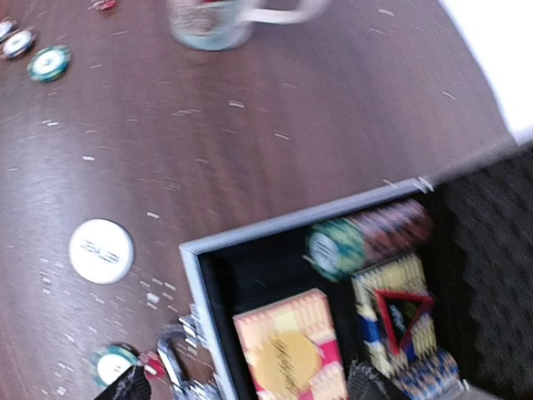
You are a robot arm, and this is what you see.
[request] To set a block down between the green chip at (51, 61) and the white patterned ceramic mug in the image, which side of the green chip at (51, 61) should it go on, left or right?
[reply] right
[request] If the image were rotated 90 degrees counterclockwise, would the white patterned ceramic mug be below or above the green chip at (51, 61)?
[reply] above
